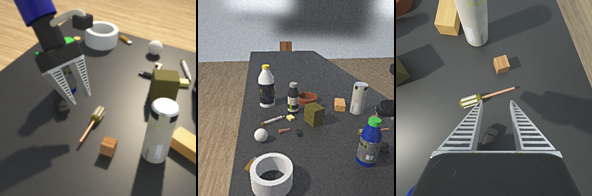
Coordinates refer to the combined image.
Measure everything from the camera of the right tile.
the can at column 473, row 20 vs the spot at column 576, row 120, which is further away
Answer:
the spot at column 576, row 120
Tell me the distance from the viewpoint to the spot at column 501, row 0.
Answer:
27.2 cm
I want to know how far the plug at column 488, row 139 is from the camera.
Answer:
20.2 cm
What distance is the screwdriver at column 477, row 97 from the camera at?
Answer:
21.3 cm
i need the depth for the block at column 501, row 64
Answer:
21.7 cm
